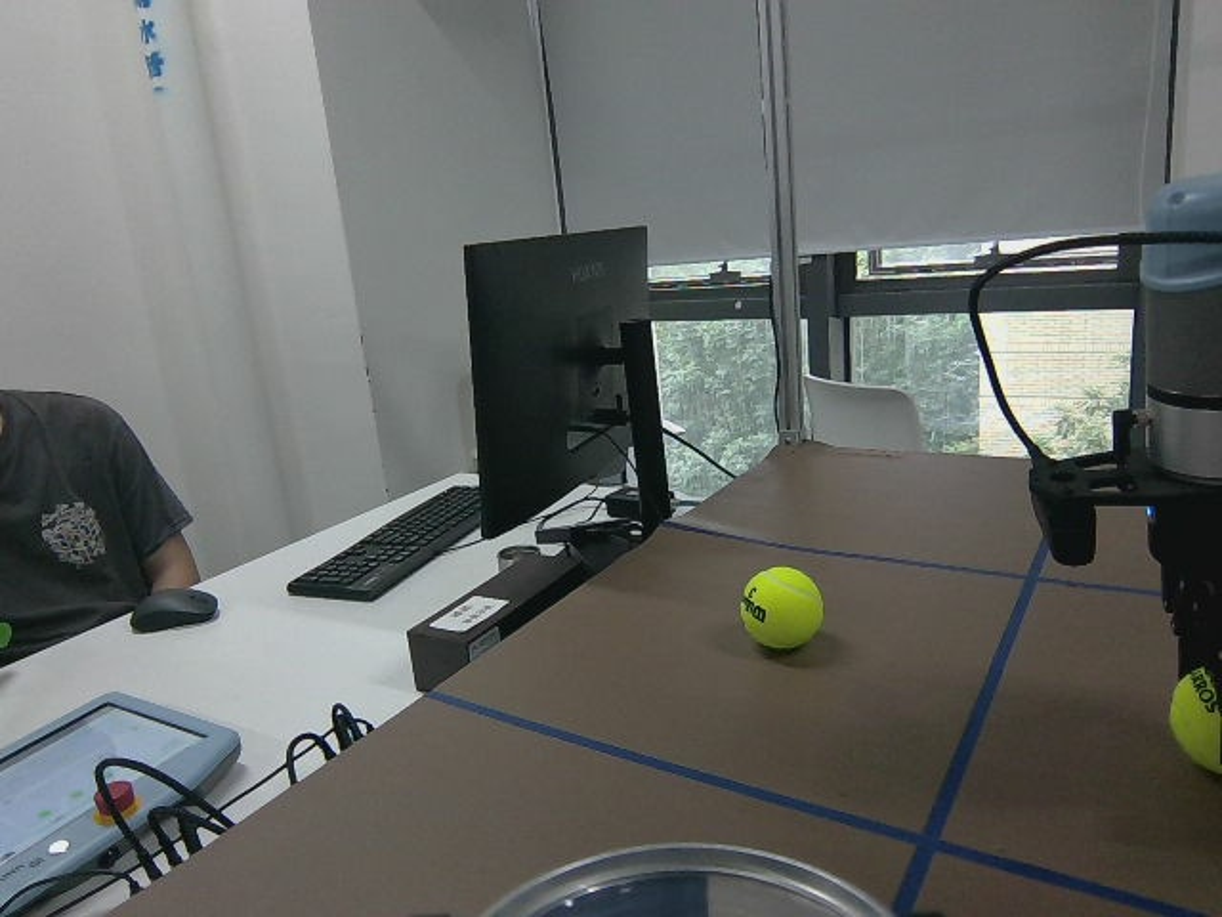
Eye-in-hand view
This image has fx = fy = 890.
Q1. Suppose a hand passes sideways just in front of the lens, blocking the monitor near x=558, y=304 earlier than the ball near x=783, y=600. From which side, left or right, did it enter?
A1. left

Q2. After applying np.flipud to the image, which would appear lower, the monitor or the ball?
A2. the monitor

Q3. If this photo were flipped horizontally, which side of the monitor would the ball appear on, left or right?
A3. left

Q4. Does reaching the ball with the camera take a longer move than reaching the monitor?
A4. no

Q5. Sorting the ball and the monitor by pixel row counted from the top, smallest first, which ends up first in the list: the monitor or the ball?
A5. the monitor

